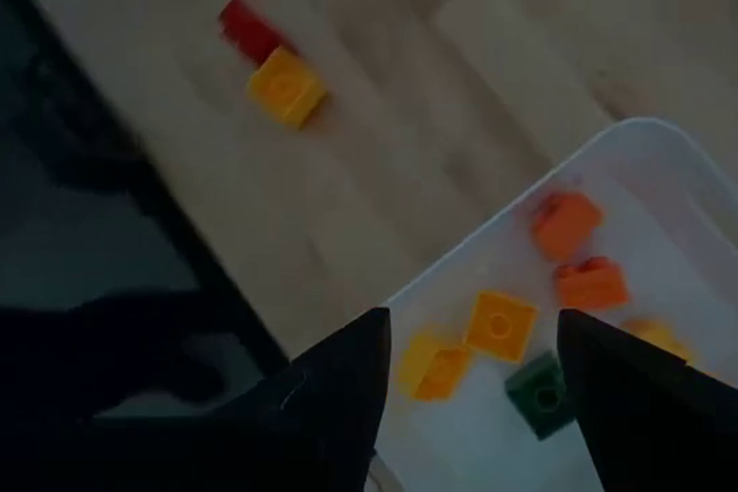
As seen in the frame, should the red block at pixel (257, 40) be carried up or down to reach the orange block at pixel (570, 216)?
a. up
b. down
b.
For the orange block at pixel (570, 216) to end up at the red block at pixel (257, 40), does it shift right or left?
a. left
b. right
a.
Is the orange block at pixel (570, 216) more than 1 centimetre wide?
a. No
b. Yes
b.
